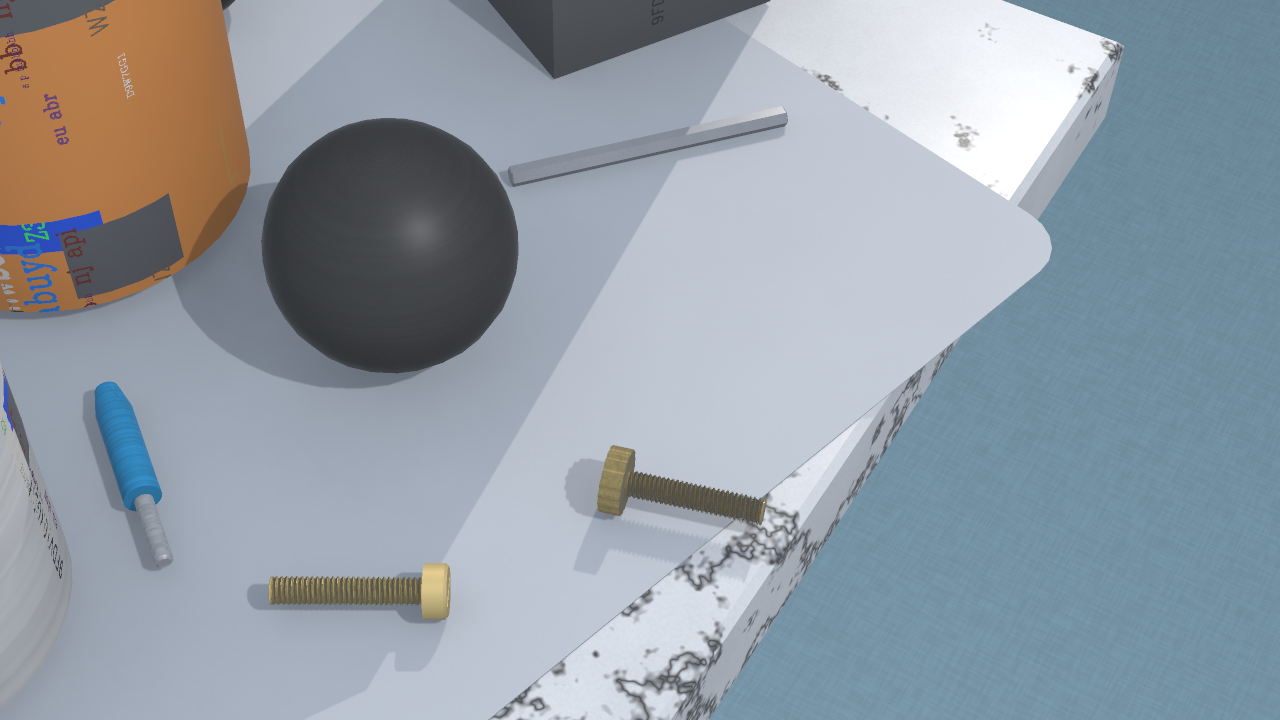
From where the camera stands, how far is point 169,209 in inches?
16.35

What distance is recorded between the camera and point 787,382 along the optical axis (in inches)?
16.44

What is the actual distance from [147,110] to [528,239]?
0.097 metres

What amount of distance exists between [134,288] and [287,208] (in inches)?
2.30

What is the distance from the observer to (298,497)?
15.50 inches

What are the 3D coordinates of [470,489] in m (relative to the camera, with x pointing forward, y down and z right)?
(0.396, 0.028, -0.036)

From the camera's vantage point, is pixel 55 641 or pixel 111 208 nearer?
pixel 55 641

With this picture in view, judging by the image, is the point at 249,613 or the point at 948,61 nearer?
the point at 249,613

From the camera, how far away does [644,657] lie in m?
0.369

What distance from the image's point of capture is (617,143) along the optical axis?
46.2 cm

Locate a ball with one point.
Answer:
(390, 245)

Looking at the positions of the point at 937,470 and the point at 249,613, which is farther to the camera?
the point at 937,470

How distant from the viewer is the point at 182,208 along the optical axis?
1.373ft

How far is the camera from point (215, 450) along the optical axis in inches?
15.81

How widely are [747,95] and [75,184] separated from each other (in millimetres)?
176

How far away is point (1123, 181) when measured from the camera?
1.750m

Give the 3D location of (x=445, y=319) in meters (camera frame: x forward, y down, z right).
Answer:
(0.386, -0.009, -0.041)

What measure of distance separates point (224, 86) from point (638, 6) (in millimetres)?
117
